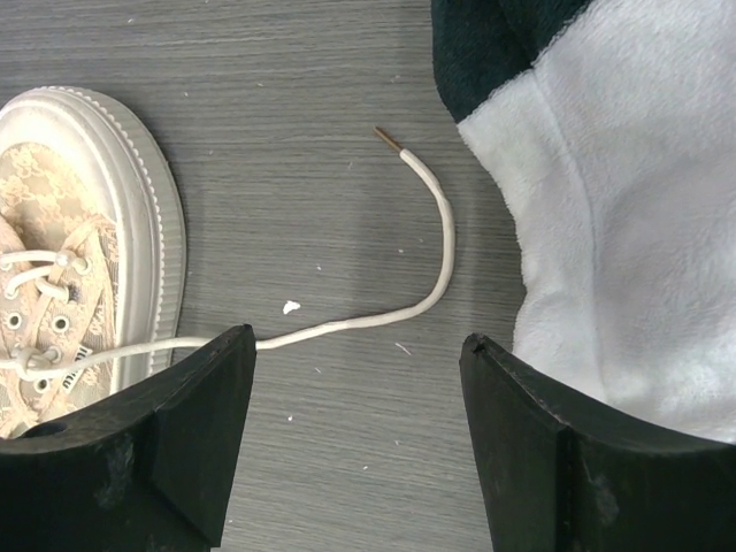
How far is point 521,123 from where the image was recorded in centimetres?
15.5

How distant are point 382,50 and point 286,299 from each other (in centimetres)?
13.7

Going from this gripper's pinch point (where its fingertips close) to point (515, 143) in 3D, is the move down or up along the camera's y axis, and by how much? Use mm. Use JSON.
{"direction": "up", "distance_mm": 63}

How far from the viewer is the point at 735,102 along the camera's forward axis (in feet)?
0.322

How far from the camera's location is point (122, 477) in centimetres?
7.0

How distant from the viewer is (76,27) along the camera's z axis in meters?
0.285

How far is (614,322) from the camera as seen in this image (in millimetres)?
147

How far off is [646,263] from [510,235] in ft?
0.371

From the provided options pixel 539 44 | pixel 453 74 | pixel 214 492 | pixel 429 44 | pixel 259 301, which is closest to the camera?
pixel 214 492

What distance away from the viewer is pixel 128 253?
24.4 cm

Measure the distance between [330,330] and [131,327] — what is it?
0.101 meters

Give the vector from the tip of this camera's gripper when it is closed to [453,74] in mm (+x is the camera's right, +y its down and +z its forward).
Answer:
(32, -86, 13)

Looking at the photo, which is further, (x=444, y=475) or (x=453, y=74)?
(x=444, y=475)

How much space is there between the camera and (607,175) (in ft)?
0.450

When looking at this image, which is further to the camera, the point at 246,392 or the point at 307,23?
the point at 307,23

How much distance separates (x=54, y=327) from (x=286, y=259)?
0.391 ft

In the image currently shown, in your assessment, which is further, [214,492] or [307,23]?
[307,23]

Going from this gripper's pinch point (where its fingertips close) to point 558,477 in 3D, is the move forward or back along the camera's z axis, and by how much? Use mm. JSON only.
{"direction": "back", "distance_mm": 73}

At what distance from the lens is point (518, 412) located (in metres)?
0.094

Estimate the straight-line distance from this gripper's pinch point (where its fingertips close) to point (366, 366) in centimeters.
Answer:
11.9

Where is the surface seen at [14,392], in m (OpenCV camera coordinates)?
(-0.176, 0.058, 0.243)

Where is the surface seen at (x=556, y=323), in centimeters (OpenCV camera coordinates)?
(6.4, 1.6, 16.9)

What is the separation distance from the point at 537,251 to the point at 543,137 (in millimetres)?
39

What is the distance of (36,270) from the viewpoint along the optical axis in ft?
0.805

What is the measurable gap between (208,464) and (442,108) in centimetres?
19.7

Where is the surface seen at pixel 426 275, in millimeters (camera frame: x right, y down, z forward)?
(29, 0, 253)

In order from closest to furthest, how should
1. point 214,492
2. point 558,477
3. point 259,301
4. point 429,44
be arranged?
point 558,477
point 214,492
point 429,44
point 259,301
